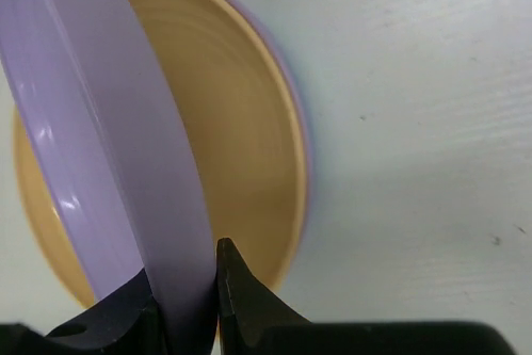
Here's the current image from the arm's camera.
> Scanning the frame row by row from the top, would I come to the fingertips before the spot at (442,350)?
Yes
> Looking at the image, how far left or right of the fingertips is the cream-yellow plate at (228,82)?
1.2 cm to the right
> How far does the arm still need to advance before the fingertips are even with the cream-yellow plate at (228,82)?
About 9.1 cm
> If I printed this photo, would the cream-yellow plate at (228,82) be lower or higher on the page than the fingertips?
Higher
